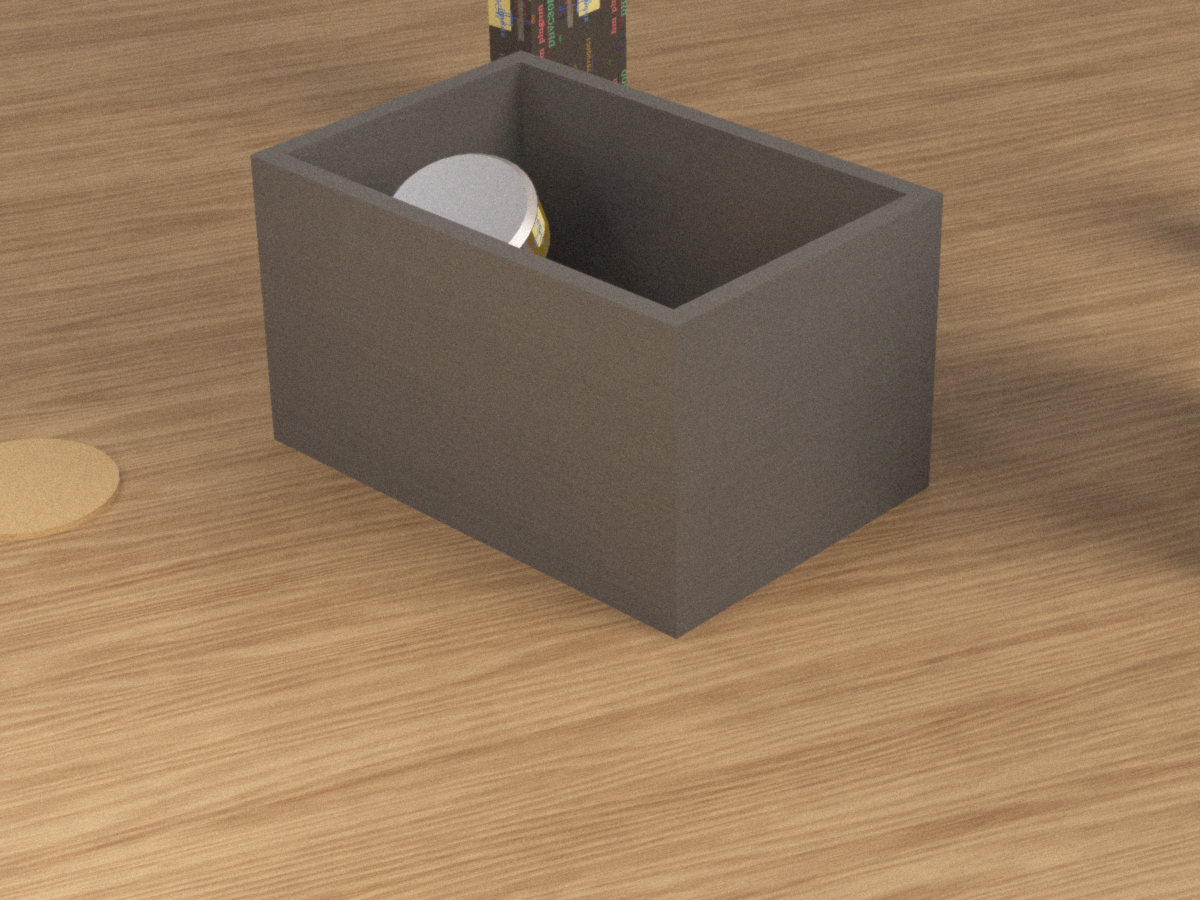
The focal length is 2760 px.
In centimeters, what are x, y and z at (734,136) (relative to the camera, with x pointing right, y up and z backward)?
(7.1, 16.5, -145.6)

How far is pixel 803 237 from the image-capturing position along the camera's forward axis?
1448mm

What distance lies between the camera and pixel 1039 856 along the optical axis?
119.0 centimetres

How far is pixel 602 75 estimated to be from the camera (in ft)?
6.03

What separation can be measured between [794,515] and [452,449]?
17.9 cm

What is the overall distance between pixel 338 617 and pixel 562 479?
0.428 ft

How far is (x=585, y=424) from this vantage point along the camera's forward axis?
133.2 centimetres

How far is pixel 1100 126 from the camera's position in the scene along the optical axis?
6.217 feet

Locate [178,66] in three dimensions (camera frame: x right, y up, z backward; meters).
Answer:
(-0.308, 0.281, -2.020)

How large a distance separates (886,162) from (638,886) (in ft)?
2.59

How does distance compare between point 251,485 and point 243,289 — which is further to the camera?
point 243,289

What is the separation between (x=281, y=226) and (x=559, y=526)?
0.739 feet

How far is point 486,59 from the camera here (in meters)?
2.02

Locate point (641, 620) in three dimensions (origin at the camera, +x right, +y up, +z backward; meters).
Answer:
(0.020, -0.084, -1.357)

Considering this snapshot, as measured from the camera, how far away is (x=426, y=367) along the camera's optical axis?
4.606 ft

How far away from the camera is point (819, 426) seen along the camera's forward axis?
137.4 centimetres

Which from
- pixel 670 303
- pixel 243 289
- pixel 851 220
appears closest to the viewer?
pixel 851 220

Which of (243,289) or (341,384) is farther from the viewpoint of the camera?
(243,289)

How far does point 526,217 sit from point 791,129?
520 mm

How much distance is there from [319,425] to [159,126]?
1.657 feet

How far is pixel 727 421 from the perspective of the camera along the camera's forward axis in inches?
51.76

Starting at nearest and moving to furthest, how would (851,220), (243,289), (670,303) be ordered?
(851,220) < (670,303) < (243,289)
